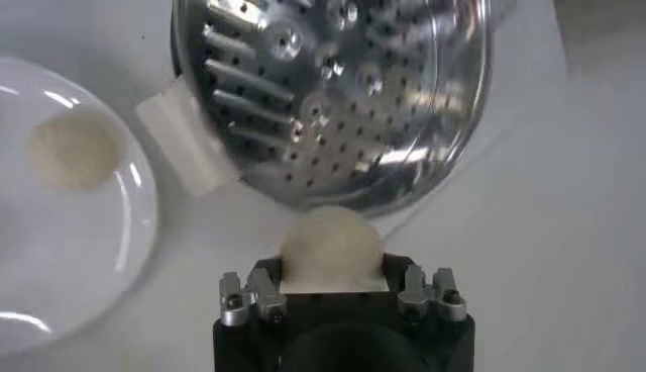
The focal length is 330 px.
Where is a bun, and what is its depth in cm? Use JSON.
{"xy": [332, 248], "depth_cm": 23.2}
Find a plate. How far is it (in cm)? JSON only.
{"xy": [131, 218], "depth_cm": 41.1}
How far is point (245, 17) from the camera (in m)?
0.304
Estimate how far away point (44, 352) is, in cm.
40.3
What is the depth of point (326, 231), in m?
0.236
